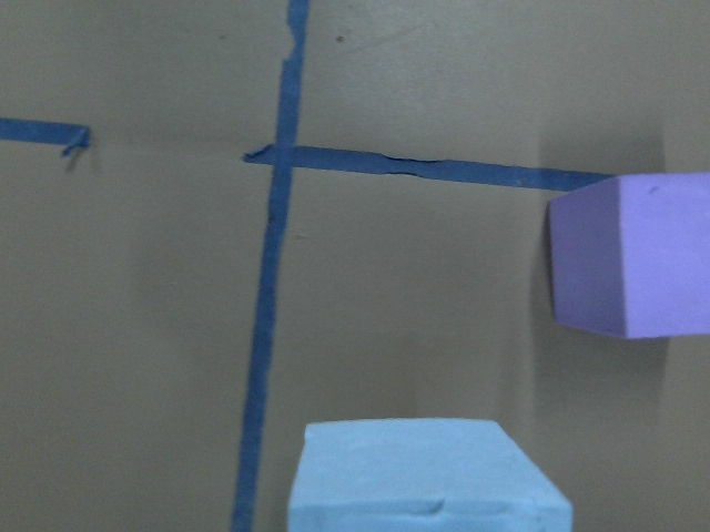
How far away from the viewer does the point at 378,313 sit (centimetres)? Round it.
around 24 cm
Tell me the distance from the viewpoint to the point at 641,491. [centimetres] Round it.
around 25 cm
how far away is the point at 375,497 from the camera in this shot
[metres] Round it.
around 0.13 m
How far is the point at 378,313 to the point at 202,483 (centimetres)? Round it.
around 11 cm
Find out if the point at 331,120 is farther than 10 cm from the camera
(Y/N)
Y
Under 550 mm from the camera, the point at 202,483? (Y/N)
Y
